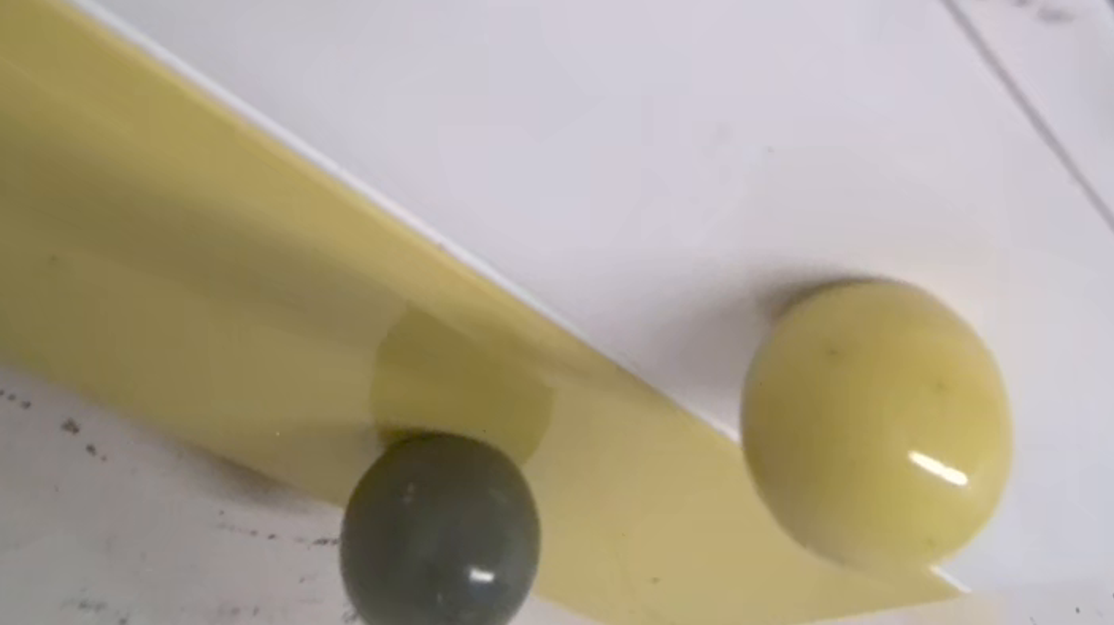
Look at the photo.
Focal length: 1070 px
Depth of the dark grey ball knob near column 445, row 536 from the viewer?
Approximately 14.2 centimeters.
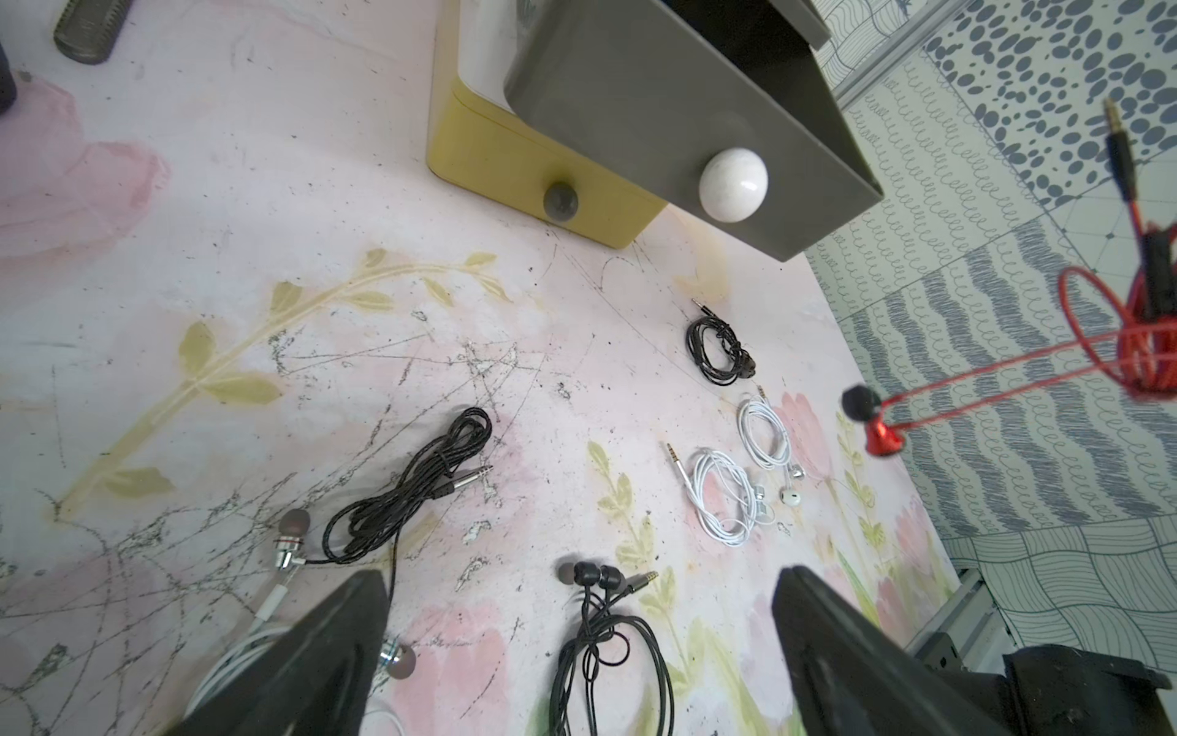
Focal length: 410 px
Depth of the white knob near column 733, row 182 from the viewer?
Approximately 17.6 centimeters.
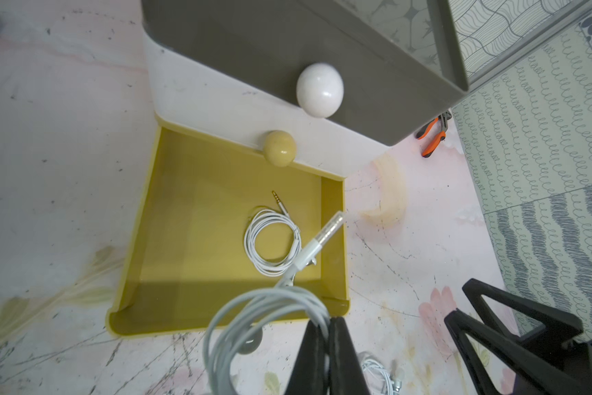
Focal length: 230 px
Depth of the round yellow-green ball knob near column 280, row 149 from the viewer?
Approximately 18.8 centimeters.
